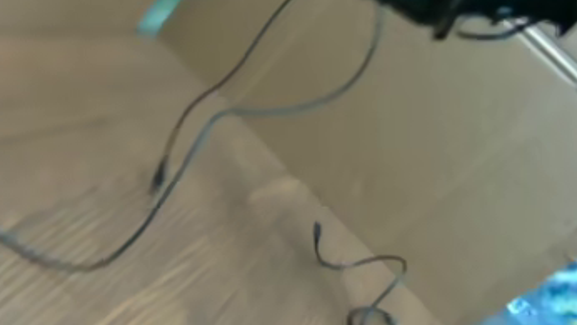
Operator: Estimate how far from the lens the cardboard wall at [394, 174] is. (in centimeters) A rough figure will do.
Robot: 99cm
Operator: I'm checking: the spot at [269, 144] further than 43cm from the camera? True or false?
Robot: true
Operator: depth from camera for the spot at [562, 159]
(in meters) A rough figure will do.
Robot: 0.92m
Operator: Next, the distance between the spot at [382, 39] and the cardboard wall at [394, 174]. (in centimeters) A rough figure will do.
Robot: 23cm
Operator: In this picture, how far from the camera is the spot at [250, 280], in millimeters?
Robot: 665mm
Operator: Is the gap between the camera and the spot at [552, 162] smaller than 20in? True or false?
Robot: false
